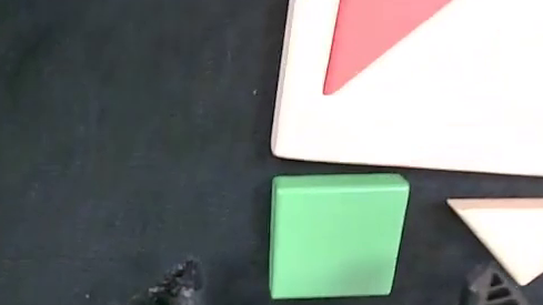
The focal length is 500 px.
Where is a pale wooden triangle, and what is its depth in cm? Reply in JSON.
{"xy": [529, 235], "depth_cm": 15.3}
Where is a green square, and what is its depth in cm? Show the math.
Position in the image: (340, 235)
Edges: (270, 237), (401, 235)
Span in the image = √((401 - 270)² + (237 - 235)²) = 131 px
Real span ≈ 3.8 cm
Depth = focal length · real span / span in the image = 500 · 3.8 / 131 = 14.5 cm
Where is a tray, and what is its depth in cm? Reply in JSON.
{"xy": [473, 115], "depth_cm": 13.5}
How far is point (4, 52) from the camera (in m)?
0.119
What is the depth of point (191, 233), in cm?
14.7
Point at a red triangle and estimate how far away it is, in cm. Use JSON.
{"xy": [395, 6], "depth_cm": 11.9}
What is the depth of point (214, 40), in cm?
12.2
